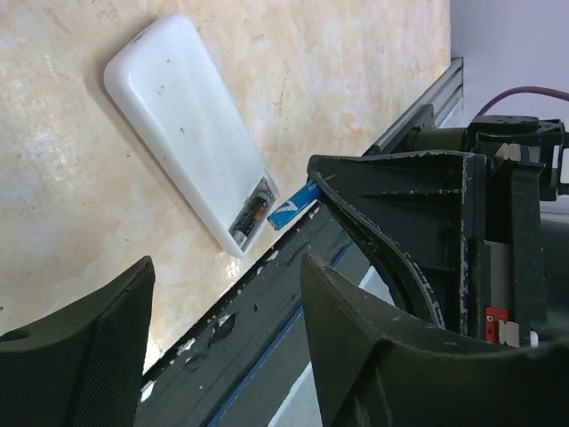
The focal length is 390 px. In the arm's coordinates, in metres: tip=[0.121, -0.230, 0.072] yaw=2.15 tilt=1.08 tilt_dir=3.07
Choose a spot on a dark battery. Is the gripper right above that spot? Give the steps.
Dark battery: pixel (253, 211)
Where the gripper would land: (135, 244)
Gap right in the picture ≈ 0.079 m
Gap up in the picture ≈ 0.013 m
Picture right, in the arm's axes = (cos(yaw), sin(yaw)) = (cos(2.15), sin(2.15)) = (-0.547, 0.837)
Picture up, in the arm's axes = (-sin(yaw), cos(yaw)) = (-0.837, -0.547)
Move = gap right × picture right + gap up × picture up = 0.079 × (-0.547, 0.837) + 0.013 × (-0.837, -0.547) = (-0.054, 0.059) m
New position = tip + move = (0.121, -0.230) + (-0.054, 0.059) = (0.067, -0.171) m
Distance to move = √((-0.054)² + 0.059²) = 0.080 m
Lined up (within 0.02 m)? 0.080 ≥ 0.02, so no
